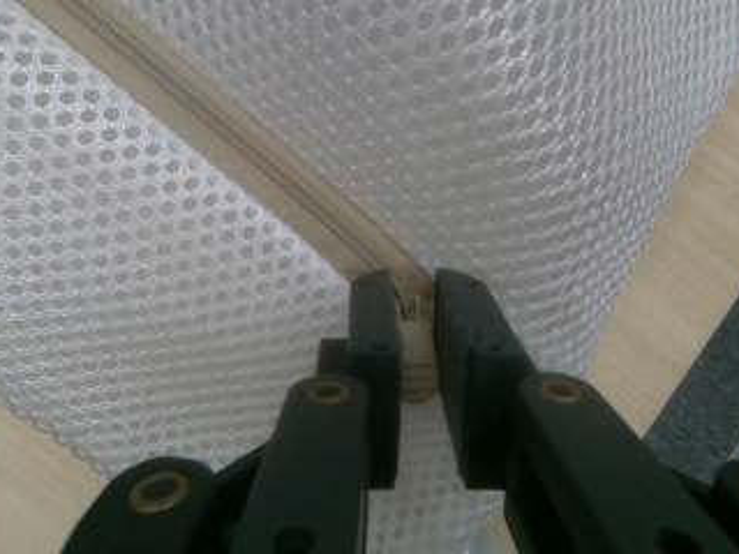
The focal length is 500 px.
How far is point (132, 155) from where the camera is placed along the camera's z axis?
0.094m

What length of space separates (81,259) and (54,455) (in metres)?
0.064

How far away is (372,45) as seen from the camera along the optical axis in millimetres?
109

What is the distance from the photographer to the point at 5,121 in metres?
0.091

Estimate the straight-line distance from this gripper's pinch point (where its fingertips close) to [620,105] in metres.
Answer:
0.070

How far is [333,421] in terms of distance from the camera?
2.42 inches

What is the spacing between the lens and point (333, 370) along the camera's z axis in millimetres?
79

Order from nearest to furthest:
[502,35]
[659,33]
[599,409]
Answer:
1. [599,409]
2. [502,35]
3. [659,33]

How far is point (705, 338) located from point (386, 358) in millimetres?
116

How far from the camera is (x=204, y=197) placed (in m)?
0.095

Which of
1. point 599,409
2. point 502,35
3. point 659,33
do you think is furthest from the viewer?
point 659,33

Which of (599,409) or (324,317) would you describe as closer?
(599,409)

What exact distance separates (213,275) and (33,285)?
0.110 ft

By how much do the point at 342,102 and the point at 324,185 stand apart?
0.016 metres

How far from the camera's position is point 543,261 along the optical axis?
101mm

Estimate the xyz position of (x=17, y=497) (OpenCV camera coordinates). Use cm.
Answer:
(-8.8, 5.5, 12.4)

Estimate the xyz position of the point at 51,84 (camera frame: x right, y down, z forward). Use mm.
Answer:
(-59, -36, 92)

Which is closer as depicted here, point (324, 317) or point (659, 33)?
point (324, 317)

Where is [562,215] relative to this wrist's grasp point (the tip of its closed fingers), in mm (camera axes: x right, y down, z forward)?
(37, -21, 5)

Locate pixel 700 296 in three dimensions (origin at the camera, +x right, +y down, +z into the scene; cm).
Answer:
(9.5, 0.6, 14.3)

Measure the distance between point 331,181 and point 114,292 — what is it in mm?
46

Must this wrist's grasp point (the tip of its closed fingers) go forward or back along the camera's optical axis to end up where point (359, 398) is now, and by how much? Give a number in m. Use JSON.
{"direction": "back", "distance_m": 0.047}

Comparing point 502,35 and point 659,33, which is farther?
point 659,33

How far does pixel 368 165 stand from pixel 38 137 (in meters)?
0.061

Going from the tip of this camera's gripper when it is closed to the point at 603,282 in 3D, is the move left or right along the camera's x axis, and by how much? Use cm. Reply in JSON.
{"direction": "right", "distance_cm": 4.3}

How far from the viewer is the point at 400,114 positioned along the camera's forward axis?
103mm

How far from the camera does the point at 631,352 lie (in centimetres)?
14.0
